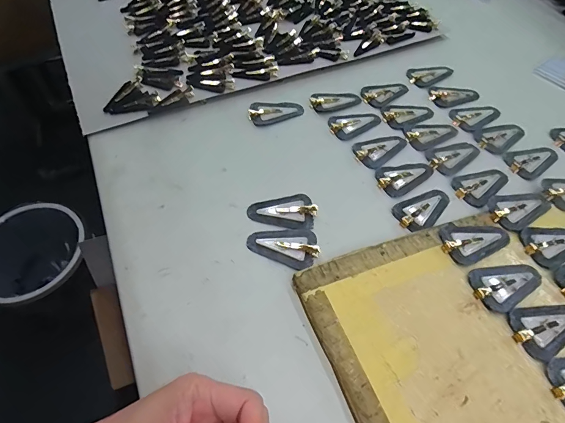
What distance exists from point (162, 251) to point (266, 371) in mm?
147

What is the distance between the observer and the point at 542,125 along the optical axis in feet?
1.498

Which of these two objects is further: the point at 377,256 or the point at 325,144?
the point at 325,144

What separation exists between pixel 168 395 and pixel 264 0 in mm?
592

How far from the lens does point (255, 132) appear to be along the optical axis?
0.437 metres

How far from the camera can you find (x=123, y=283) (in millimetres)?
323

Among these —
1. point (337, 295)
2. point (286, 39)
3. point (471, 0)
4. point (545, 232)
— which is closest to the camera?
point (337, 295)

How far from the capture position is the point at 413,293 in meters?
0.316

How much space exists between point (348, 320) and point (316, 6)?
1.653 ft

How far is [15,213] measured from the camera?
923 mm

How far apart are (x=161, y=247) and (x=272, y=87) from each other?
0.259 m

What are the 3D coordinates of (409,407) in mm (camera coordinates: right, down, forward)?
(94, 145, 263)

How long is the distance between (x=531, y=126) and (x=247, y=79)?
1.219 feet

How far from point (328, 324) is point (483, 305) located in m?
0.138

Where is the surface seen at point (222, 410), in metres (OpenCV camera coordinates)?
(-0.037, 0.123, 0.220)

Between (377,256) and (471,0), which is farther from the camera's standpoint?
(471,0)

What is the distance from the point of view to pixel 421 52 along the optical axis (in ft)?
1.749

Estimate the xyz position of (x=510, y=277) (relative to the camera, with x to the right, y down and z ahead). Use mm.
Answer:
(207, 60, 322)

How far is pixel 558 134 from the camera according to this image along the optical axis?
443mm

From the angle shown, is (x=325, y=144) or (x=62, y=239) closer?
(x=325, y=144)

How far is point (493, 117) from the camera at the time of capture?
463mm

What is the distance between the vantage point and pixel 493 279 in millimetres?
321

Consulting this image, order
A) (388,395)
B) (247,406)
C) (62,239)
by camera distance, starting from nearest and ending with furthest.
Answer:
(247,406)
(388,395)
(62,239)
